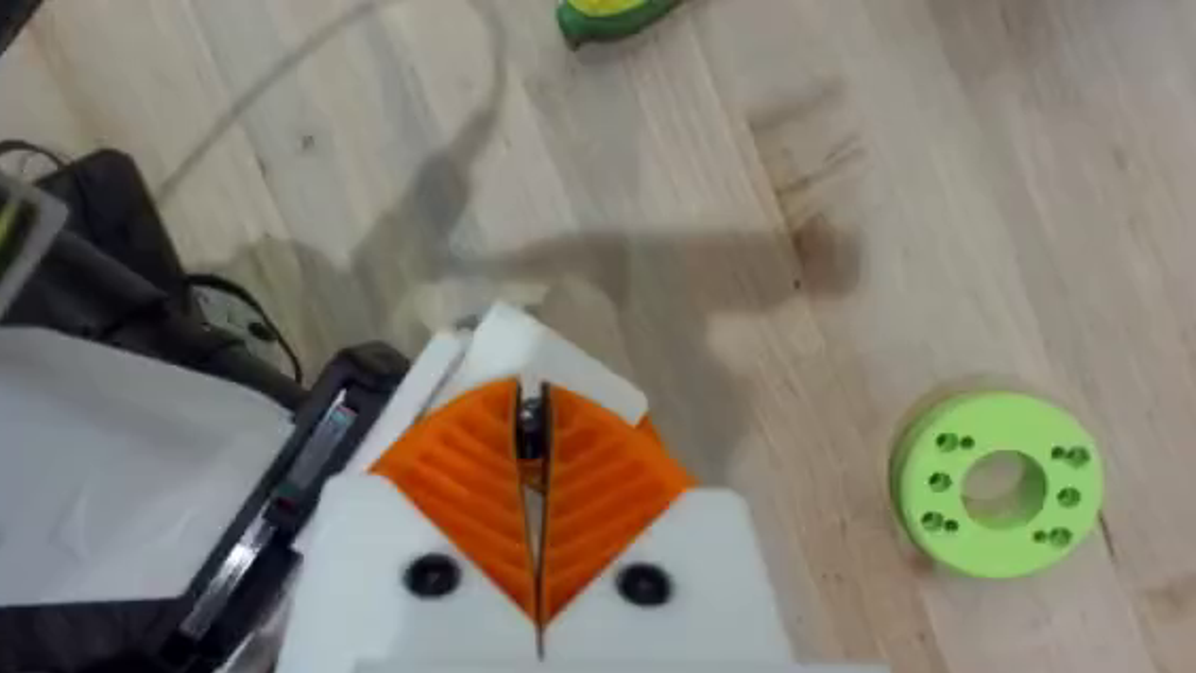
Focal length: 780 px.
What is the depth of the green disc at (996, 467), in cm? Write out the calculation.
Actual size ≈ 8.9 cm
Edge pixels: (996, 391), (996, 576)
Size in the image = 576 − 391 = 185 px
Distance = focal length × actual size ÷ size in the image = 780 × 8.9 ÷ 185 = 37.5 cm
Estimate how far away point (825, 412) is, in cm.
38.3
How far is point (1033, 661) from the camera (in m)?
0.391
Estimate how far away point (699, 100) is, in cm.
36.8
